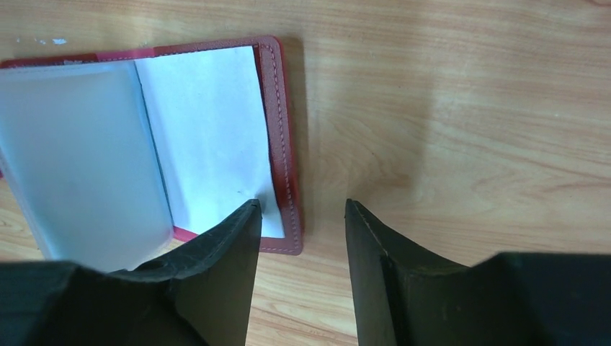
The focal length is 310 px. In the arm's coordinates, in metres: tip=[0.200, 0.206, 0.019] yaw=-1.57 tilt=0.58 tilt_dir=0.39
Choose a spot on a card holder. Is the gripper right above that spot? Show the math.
Card holder: at (209, 137)
Spot straight below the gripper: (293, 203)
Gap right in the picture ≈ -0.040 m
Gap up in the picture ≈ 0.034 m
Picture right, in the arm's axes = (cos(yaw), sin(yaw)) = (cos(-1.57), sin(-1.57)) = (0.001, -1.000)
Picture up, in the arm's axes = (-sin(yaw), cos(yaw)) = (1.000, 0.001)
Move = gap right × picture right + gap up × picture up = -0.040 × (0.001, -1.000) + 0.034 × (1.000, 0.001) = (0.034, 0.040) m
Target = tip + move = (0.200, 0.206) + (0.034, 0.040) = (0.234, 0.246) m
Length of the move = √(0.034² + 0.040²) = 0.052 m
Lined up (within 0.02 m)? 0.052 ≥ 0.02, so no
